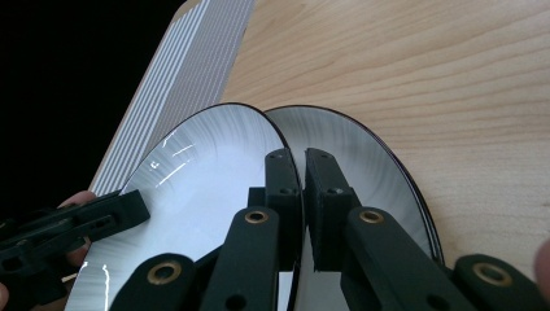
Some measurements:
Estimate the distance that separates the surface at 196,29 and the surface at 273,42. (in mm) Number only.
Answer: 252
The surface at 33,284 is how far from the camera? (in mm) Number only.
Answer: 168
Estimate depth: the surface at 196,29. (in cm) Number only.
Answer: 48.3
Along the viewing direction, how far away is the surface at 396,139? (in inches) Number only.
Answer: 6.2
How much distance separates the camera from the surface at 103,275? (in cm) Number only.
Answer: 18.2
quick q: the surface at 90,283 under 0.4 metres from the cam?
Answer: Yes
